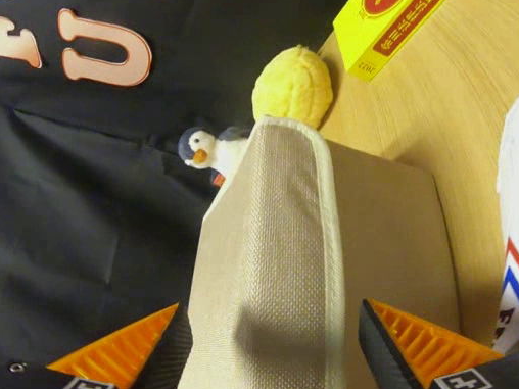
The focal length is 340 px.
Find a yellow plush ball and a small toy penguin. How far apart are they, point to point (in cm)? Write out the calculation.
Yellow plush ball: pixel (293, 85), depth ≈ 50.9 cm
Small toy penguin: pixel (206, 151), depth ≈ 74.6 cm
Offset across the image ≈ 20.8 cm
Depth offset = 74.6 − 50.9 = 23.7 cm
Distance = √(offset across the image² + depth offset²) = √(20.8² + 23.7²) = 31.5 cm
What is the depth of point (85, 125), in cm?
120.0
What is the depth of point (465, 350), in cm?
8.6
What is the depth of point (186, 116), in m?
1.110
